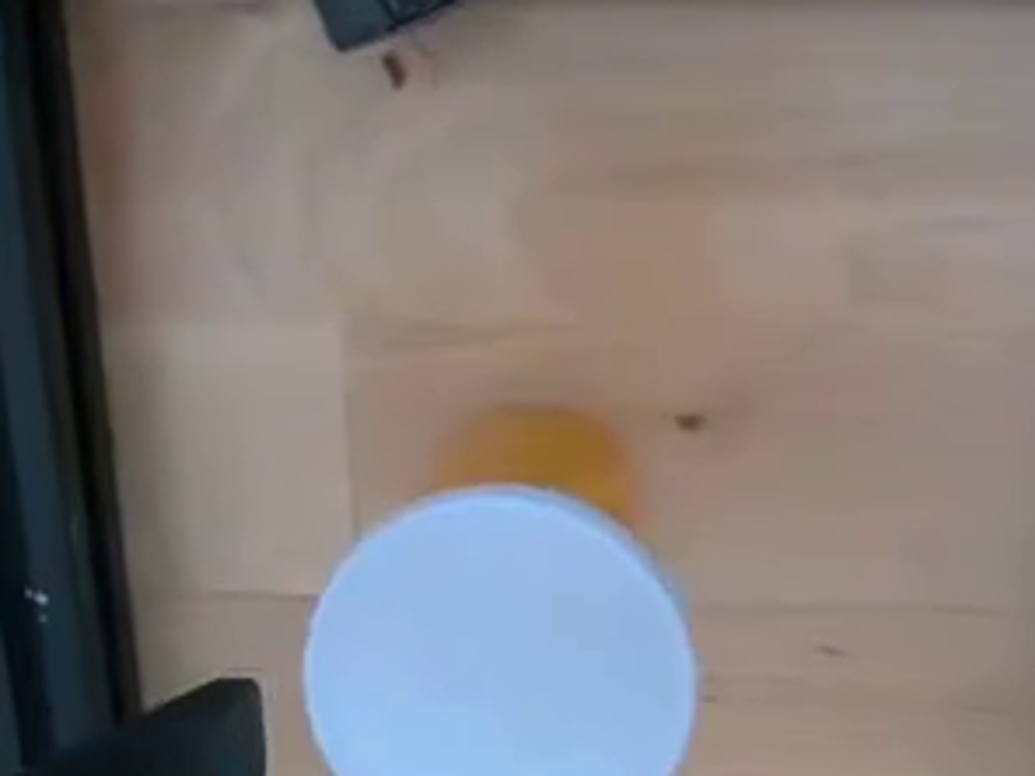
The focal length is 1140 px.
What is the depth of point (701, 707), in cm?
20.4
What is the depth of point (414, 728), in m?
0.130
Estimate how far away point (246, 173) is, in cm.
17.6
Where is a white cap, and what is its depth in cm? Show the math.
Pixel: (498, 630)
Edges: (305, 672), (694, 672)
Size in pixels = 694 - 305 = 389 px
Real size ≈ 4.4 cm
Distance from the camera = focal length * real size / size in pixels = 1140 * 4.4 / 389 = 12.9 cm
